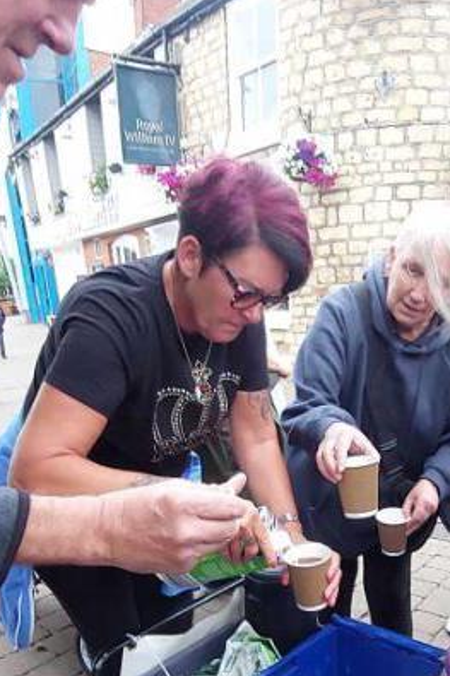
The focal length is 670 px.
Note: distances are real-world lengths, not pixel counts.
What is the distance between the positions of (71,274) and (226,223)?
1927cm

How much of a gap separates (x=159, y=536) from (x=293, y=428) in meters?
1.27

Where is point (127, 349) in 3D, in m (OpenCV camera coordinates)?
(-0.24, 0.04, 1.69)

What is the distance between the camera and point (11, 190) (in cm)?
2766

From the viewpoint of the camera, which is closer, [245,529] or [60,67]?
[245,529]

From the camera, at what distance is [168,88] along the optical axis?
11.1 m

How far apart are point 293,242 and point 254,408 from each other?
1.95 ft

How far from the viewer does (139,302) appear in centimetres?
176

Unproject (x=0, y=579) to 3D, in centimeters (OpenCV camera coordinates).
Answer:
(-31, 33, 92)

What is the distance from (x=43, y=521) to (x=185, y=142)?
10.7 m

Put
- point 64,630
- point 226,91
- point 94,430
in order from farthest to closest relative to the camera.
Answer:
1. point 226,91
2. point 64,630
3. point 94,430

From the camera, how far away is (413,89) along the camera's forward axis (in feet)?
25.4

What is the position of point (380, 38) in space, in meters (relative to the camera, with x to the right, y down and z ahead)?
(1.76, -3.30, 7.75)

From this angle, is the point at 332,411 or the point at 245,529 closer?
the point at 245,529

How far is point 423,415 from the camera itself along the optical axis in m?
2.30

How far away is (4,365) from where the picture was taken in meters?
14.8

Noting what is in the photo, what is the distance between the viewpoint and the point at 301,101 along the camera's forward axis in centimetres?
836

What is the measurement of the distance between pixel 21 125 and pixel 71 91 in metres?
3.80

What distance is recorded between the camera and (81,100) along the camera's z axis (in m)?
15.8

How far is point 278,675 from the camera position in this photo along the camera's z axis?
5.32 feet

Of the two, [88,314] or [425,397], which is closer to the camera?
[88,314]

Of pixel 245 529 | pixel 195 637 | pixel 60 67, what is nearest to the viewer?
pixel 245 529

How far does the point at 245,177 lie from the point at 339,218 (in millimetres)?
6676
